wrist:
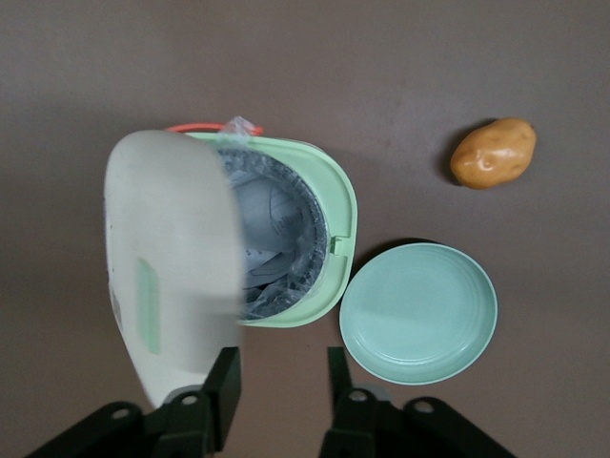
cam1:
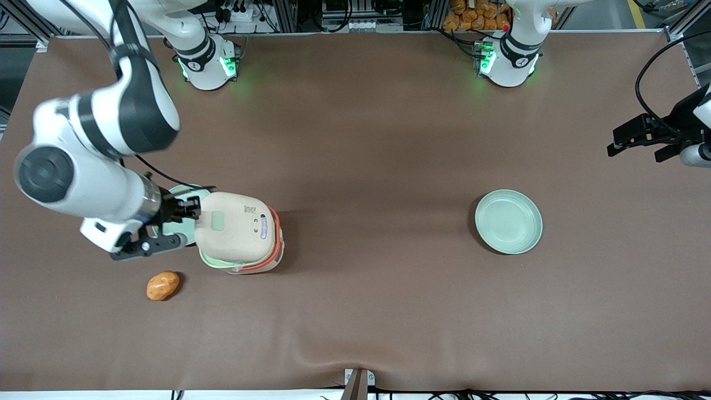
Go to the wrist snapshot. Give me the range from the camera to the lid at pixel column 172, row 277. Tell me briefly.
Roughly 7.2 in from the viewpoint.
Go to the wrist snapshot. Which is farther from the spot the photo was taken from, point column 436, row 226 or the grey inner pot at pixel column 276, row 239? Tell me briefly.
Point column 436, row 226.
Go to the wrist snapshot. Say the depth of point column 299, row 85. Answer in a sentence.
Its depth is about 16.8 in.
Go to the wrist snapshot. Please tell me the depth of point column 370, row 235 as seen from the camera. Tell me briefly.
Roughly 18.3 in from the viewpoint.
